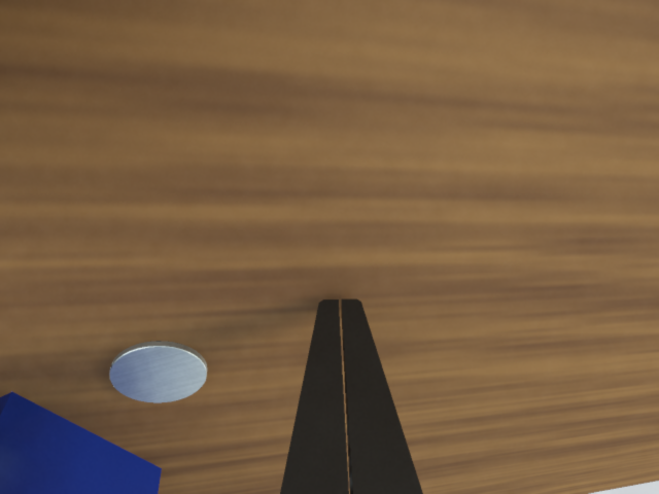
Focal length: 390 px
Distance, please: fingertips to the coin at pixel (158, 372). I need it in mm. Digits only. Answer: 52
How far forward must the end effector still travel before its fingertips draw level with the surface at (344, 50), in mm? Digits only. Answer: 7
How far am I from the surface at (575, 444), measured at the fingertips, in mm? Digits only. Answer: 173
